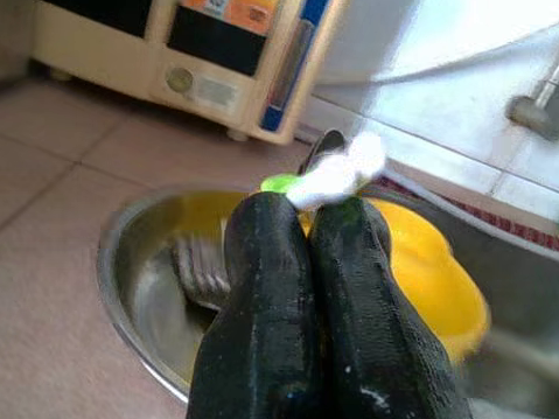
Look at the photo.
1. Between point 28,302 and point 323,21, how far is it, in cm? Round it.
28 centimetres
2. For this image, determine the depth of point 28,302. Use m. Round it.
0.19 metres
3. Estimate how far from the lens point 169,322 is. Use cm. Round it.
21 centimetres
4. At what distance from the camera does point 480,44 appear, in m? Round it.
0.51 metres
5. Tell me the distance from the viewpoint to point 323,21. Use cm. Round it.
35 centimetres
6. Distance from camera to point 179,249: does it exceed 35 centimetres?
No
